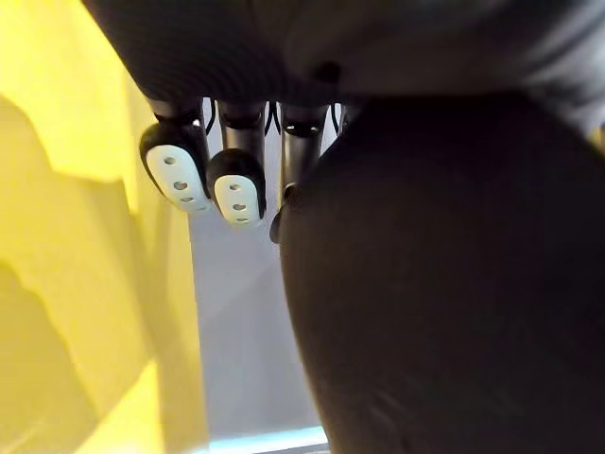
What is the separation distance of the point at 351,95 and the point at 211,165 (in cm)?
6.4

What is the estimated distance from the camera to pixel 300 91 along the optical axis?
0.231 ft

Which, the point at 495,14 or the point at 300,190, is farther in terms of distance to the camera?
the point at 300,190

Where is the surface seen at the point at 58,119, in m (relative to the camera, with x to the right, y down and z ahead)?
(-0.127, -0.059, 0.144)

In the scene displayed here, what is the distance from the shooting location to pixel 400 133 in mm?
62

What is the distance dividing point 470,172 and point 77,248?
0.584ft

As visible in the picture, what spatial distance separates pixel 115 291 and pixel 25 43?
0.436 ft

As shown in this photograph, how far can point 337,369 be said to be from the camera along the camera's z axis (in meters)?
0.063

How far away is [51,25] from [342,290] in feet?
0.669

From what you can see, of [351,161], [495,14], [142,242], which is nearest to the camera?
[495,14]

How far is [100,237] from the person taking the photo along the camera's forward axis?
0.535ft

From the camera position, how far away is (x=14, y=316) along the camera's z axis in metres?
0.116

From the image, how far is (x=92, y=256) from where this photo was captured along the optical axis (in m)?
0.157

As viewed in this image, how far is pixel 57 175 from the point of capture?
14.0 centimetres

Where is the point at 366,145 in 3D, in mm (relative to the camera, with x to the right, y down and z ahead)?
(13, -21, 65)

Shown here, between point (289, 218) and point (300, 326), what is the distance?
0.095 feet

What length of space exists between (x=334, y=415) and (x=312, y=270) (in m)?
0.034

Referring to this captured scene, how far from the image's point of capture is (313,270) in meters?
0.069

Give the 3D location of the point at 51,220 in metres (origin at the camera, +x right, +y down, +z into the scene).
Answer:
(-0.122, -0.007, 0.135)

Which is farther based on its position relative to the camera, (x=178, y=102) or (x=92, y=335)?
(x=92, y=335)

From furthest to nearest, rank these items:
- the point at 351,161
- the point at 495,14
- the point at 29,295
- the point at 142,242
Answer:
the point at 142,242, the point at 29,295, the point at 351,161, the point at 495,14

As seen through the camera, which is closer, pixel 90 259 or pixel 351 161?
pixel 351 161

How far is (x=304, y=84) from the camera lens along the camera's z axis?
0.067 meters
